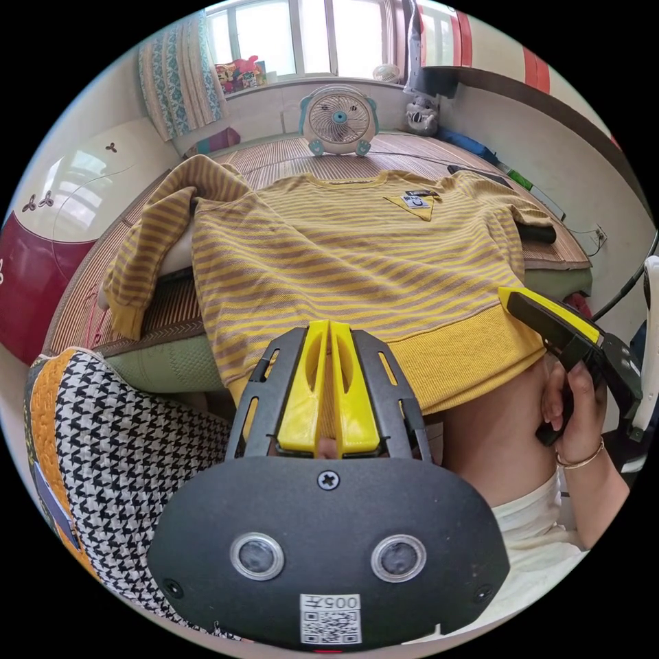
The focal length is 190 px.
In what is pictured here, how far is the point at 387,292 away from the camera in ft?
0.750

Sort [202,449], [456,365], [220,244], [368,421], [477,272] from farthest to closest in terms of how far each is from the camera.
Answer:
[202,449], [477,272], [220,244], [456,365], [368,421]

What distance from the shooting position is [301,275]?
0.233 meters

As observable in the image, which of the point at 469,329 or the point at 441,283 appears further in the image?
the point at 441,283

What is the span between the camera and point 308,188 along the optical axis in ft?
1.230

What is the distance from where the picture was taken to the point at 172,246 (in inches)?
8.17

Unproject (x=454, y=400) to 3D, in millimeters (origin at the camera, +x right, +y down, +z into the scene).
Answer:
(125, 67, 166)

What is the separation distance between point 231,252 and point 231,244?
0.016 m

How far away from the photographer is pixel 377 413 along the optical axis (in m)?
0.072

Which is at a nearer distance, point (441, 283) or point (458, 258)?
point (441, 283)

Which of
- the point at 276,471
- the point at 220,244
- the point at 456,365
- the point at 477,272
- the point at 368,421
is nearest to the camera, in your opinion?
the point at 276,471

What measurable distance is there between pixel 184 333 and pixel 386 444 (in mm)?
314

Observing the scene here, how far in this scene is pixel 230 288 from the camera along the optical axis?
206 mm

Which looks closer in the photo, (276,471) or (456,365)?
(276,471)

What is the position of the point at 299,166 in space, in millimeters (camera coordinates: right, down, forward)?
(-102, -541, 478)

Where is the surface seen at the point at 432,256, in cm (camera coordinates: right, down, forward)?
(16.7, -12.9, 27.9)

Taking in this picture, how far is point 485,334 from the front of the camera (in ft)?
0.576

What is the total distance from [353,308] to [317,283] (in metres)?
0.055

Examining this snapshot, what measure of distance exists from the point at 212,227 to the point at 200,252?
0.038 metres

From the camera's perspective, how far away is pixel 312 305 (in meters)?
0.205

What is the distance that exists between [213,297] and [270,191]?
0.329 m

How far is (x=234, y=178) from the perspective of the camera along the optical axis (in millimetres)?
226

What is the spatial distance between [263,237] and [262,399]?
0.791ft
